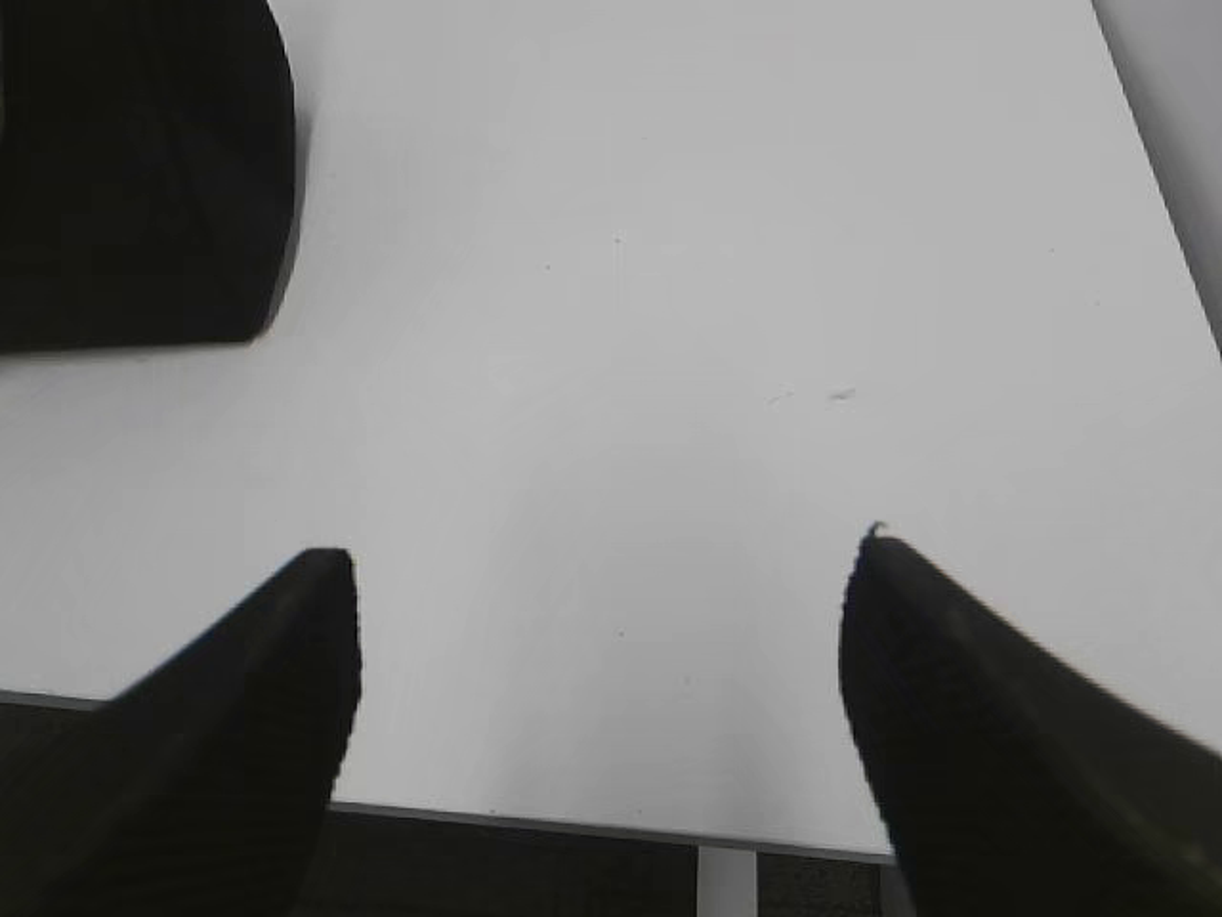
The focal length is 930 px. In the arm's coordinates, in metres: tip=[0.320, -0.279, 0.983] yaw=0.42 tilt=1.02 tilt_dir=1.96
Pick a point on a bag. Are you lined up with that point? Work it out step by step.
Bag: pixel (134, 174)
Where the gripper would land if lowered straight down: (560, 870)
Offset right in the image ≈ -0.147 m
Offset up in the image ≈ 0.203 m
Image right, in the arm's axes = (cos(yaw), sin(yaw)) = (cos(0.42), sin(0.42)) = (0.913, 0.408)
Image up, in the arm's axes = (-sin(yaw), cos(yaw)) = (-0.408, 0.913)
Move = offset right × image right + offset up × image up = -0.147 × (0.913, 0.408) + 0.203 × (-0.408, 0.913) = (-0.217, 0.125) m
Goal = tip + move = (0.320, -0.279) + (-0.217, 0.125) = (0.103, -0.154) m
Distance to move = √((-0.217)² + 0.125²) = 0.250 m
Lined up (within 0.02 m)? 0.250 ≥ 0.02, so no
